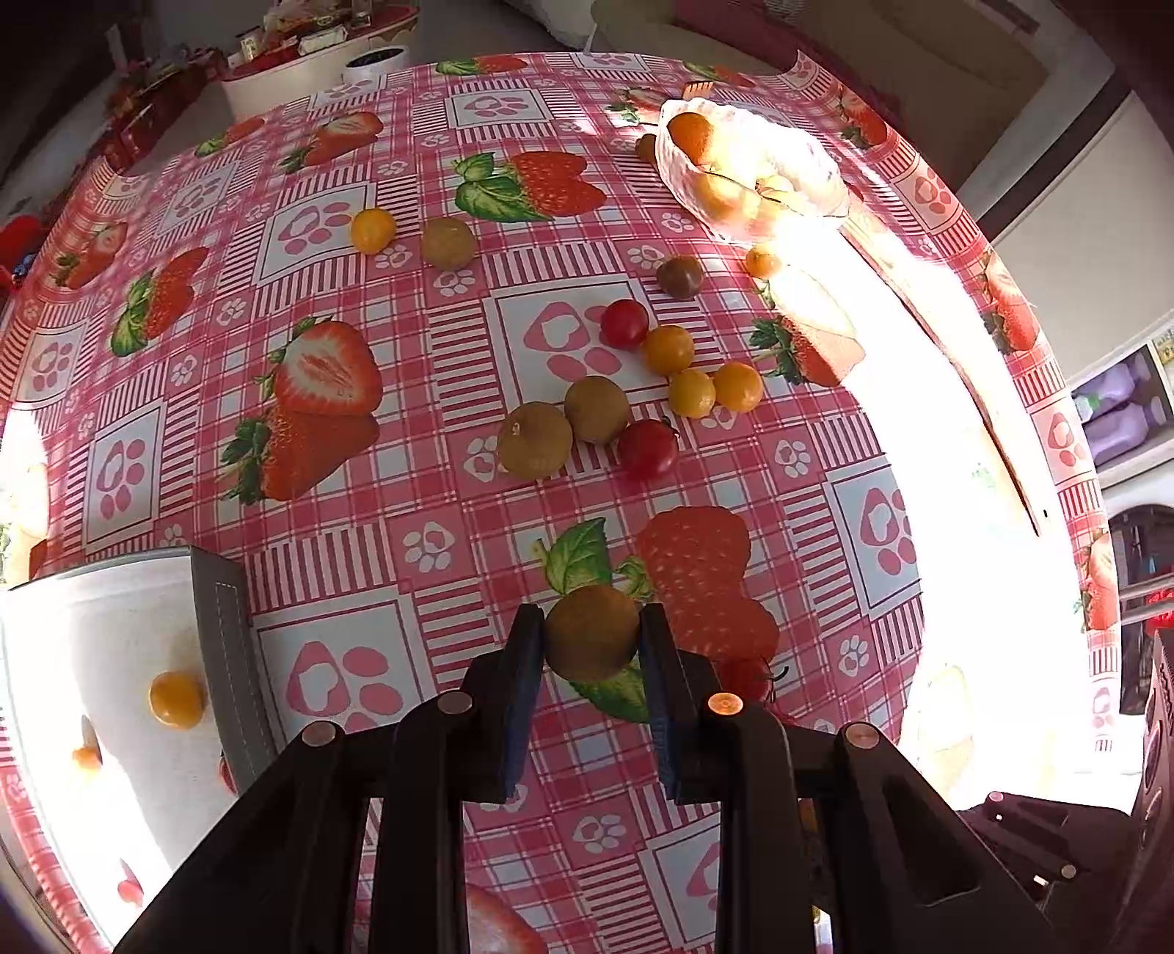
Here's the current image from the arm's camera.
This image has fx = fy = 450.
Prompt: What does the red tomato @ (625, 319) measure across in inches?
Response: 0.8 inches

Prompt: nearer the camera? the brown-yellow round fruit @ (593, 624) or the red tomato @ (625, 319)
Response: the brown-yellow round fruit

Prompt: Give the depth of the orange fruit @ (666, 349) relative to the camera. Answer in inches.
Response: 6.9 inches

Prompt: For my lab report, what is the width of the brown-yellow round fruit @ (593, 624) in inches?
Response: 0.9 inches

